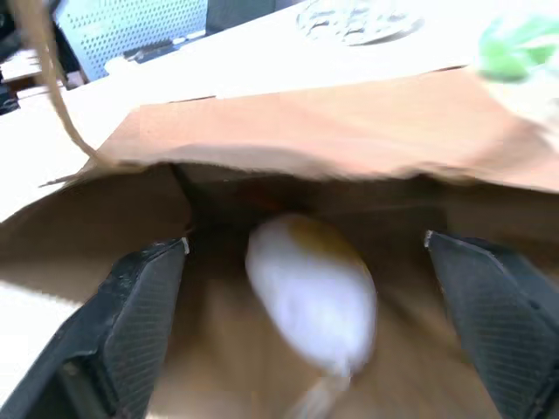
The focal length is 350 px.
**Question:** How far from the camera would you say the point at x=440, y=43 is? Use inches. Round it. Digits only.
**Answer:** 17

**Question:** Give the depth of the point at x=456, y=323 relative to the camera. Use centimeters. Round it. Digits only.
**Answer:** 9

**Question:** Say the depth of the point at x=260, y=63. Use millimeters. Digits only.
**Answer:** 485

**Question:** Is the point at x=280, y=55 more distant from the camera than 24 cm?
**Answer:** Yes

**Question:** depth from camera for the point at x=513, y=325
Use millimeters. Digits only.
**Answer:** 65

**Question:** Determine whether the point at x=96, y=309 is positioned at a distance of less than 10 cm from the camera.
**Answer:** Yes

